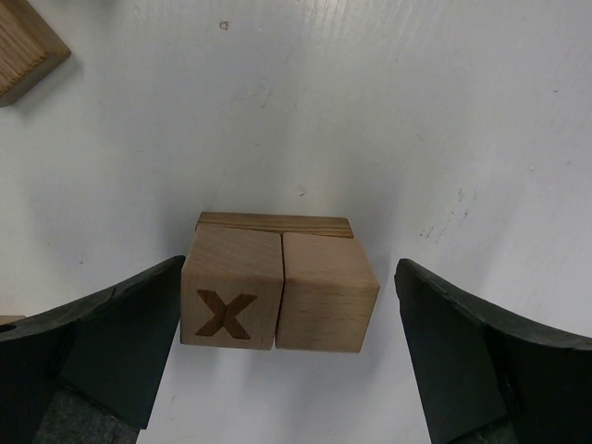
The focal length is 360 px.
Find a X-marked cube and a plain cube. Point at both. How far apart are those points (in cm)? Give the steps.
X-marked cube: at (232, 300), depth ≈ 11.0 cm
Plain cube: at (328, 294), depth ≈ 11.2 cm
Gap across the image ≈ 2.9 cm
Depth gap = 11.2 - 11.0 = 0.2 cm
Straight-line distance = sqrt(gap across the image^2 + depth gap^2) = sqrt(2.9^2 + 0.2^2) = 2.9 cm
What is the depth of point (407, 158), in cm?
14.1
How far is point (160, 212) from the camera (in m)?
0.14
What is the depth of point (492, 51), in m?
0.13
